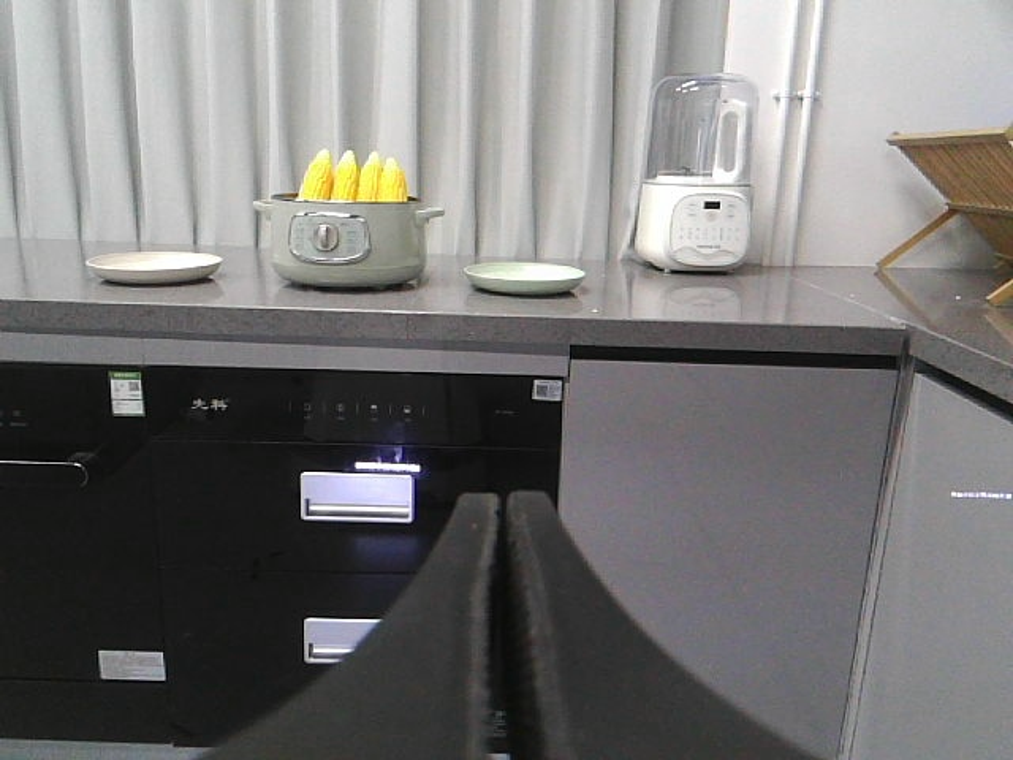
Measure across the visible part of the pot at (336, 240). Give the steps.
True size: about 23.3 cm
Edges: (271, 238), (425, 244)
Size in the image = sqrt((425 - 271)^2 + (244 - 238)^2) = 154 px
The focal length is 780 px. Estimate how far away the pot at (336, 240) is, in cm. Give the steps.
Distance = focal length * true size / size in the image = 780 * 23.3 / 154 = 118.0 cm
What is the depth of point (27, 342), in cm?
108.5
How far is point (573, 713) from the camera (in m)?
0.064
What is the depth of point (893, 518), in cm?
111.2
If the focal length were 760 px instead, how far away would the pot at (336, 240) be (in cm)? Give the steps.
Distance = focal length * true size / size in the image = 760 * 23.3 / 154 = 115.0 cm
